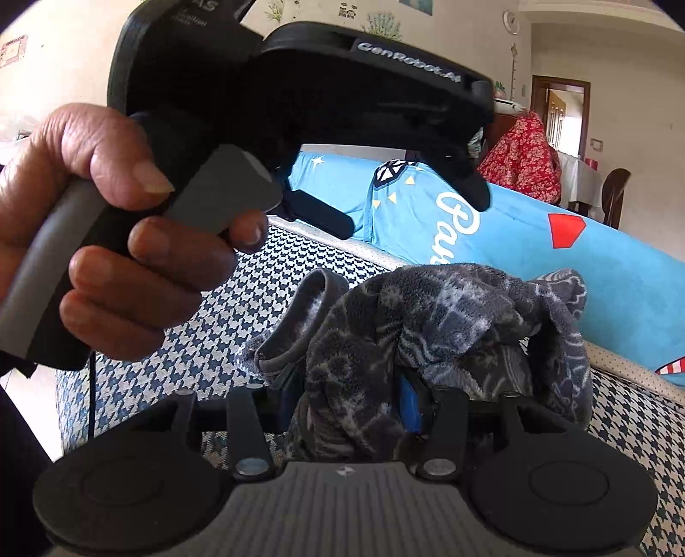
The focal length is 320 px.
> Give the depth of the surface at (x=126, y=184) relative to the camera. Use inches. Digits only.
2.8
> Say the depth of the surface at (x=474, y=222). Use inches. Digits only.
18.0
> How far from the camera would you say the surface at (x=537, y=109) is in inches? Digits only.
117.2
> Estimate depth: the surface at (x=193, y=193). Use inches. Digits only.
3.9
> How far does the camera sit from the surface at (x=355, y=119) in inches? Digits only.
4.0
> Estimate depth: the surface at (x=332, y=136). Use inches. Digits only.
4.4
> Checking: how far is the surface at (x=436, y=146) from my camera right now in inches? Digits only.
4.3
